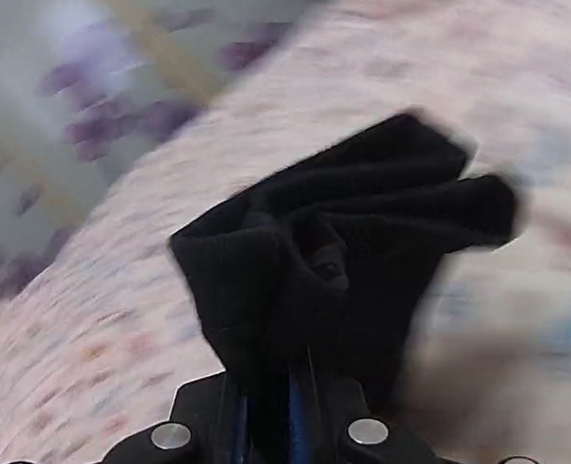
Looking through the camera, pixel column 72, row 56 is about 195.1 cm away.
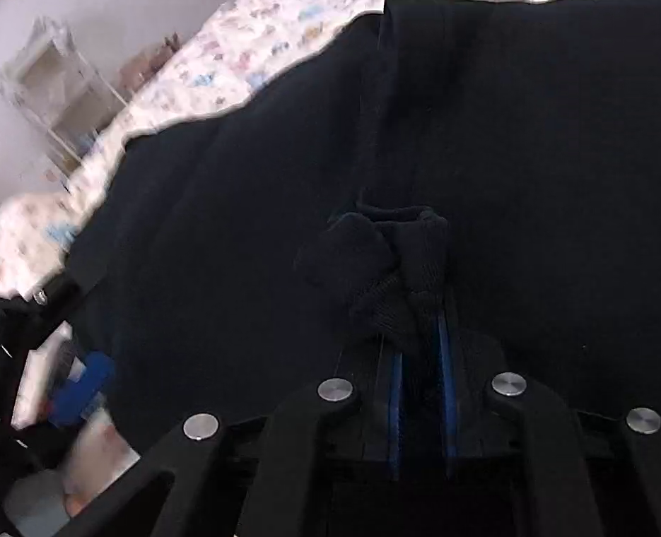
Looking through the camera, pixel column 179, row 8 is about 211.4 cm away.
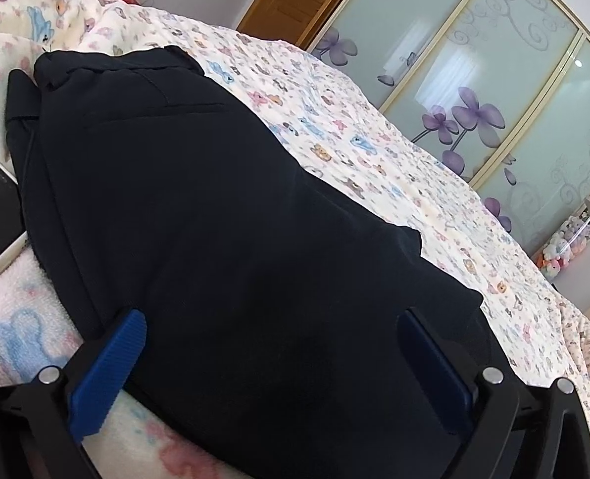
Looking through the camera, pixel column 227, row 471 is about 8.0 cm away.
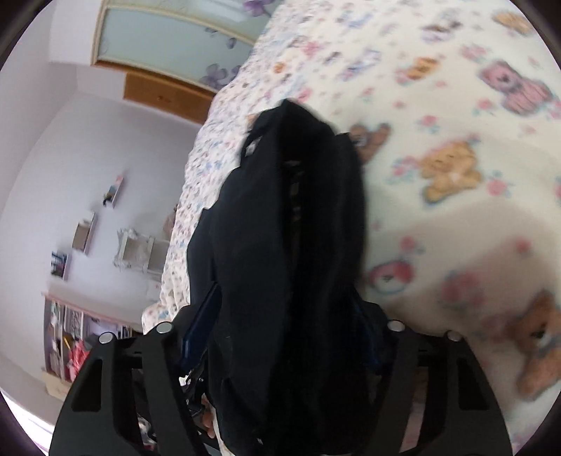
Looking through the camera, pixel column 141, row 297 is about 185.1 cm away.
